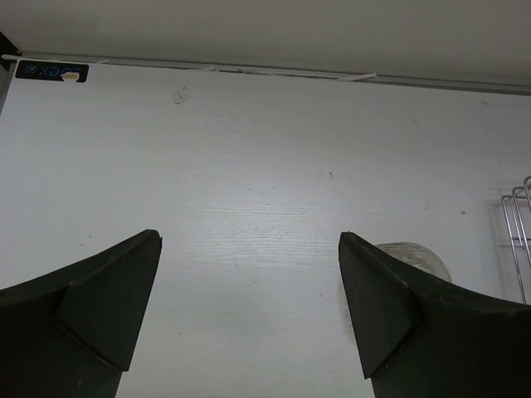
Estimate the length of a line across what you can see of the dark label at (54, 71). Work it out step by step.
Physical span ≈ 11.4 cm
Endpoints: (17, 69), (87, 73)
Span in pixels = sqrt((87 - 17)^2 + (73 - 69)^2) = 70 px
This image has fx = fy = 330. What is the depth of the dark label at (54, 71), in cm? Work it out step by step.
Depth = focal length * physical span / span in pixels = 330 * 11.4 / 70 = 53.7 cm
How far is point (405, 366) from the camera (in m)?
0.08
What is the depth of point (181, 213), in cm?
46.0
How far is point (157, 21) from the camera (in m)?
0.48
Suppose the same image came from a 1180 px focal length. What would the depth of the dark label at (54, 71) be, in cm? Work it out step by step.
Depth = focal length * physical span / span in pixels = 1180 * 11.4 / 70 = 192.2 cm
